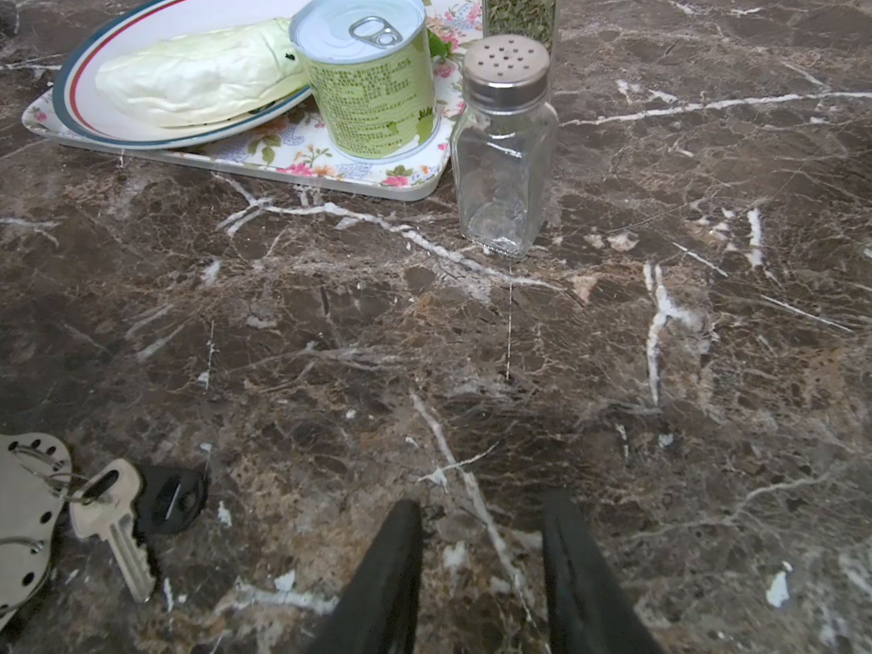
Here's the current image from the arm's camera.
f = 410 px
Q1. Moving sideways at a steady speed, the white plate at (x=116, y=121) would exit the picture quickest by heading which way, left or right?
A1. left

Q2. Which of right or left would make the claim 'the sealed green can at (x=366, y=74) isn't on the gripper's ___' a lie, judging by the camera view?
A2. left

